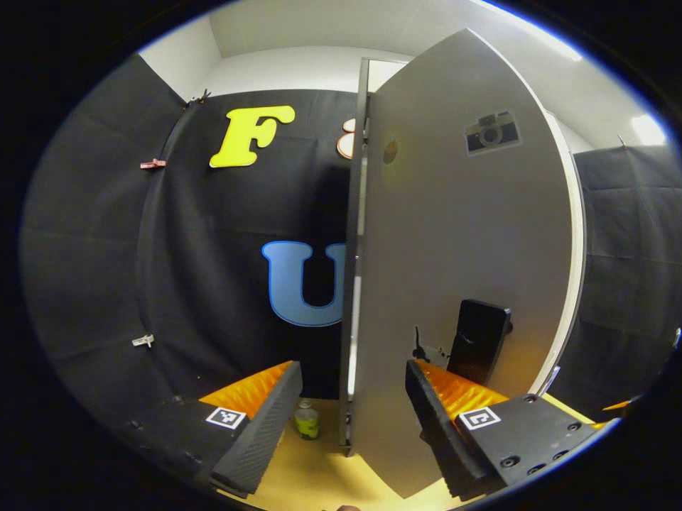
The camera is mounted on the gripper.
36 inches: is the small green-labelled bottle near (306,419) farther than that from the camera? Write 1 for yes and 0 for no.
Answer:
0
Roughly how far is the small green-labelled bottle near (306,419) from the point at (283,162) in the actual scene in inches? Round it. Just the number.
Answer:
34
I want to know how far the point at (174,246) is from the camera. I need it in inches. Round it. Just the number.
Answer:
25
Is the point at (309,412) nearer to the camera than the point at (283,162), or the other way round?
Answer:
point at (309,412)
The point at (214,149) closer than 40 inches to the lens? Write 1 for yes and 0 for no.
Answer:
1
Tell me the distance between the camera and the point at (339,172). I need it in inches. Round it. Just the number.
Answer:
28
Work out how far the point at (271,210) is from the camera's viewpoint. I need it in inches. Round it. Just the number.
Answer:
27
